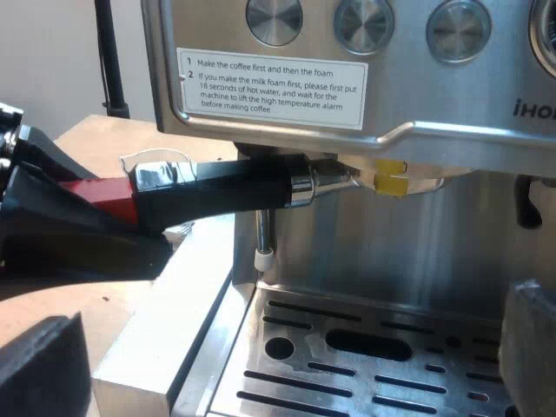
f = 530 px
Lengthwise, the label comes in at around 6.9 centimeters.
Measured from the camera, the farther of the brushed-steel espresso machine and the metal holder is the metal holder.
The label is approximately 2.4 centimeters in width.
In camera coordinates, the label has a depth of 19.4 centimeters.
